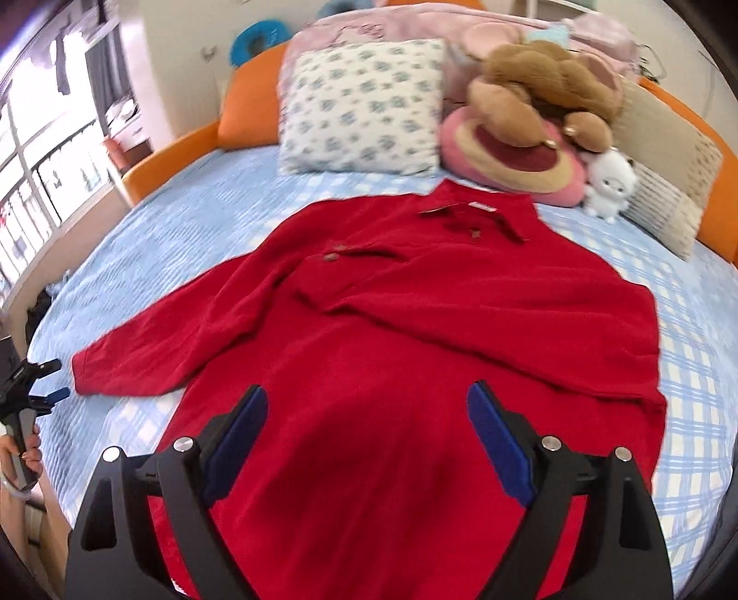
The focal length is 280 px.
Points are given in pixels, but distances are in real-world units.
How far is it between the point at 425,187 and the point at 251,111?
2.357 feet

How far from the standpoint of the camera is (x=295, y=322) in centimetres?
30.6

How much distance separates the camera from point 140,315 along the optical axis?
36.8cm

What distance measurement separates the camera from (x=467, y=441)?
0.201 metres

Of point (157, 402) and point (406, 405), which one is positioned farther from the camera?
point (157, 402)

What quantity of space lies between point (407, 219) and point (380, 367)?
264 mm

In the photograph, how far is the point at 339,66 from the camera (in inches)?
18.96

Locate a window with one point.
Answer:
(42, 176)

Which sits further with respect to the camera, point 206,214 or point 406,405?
point 206,214

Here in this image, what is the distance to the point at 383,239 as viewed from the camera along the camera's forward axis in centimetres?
39.3

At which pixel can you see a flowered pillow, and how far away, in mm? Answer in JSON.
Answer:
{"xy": [365, 106], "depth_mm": 502}

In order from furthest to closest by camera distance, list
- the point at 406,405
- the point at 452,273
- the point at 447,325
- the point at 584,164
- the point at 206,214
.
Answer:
the point at 206,214, the point at 584,164, the point at 452,273, the point at 447,325, the point at 406,405

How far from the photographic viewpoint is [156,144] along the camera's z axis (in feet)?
3.058

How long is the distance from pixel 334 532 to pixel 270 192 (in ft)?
2.096

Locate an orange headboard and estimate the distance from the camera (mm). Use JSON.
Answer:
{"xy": [249, 116], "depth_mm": 759}

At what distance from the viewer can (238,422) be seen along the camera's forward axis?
0.274 feet

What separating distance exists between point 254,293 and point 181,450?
0.880 ft

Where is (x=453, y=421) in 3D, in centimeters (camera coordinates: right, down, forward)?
(7.0, 9.5, 21.5)

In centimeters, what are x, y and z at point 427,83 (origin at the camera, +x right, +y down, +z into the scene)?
(13.2, -50.1, 48.1)

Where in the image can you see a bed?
(683, 369)

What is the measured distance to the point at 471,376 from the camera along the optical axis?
240 mm
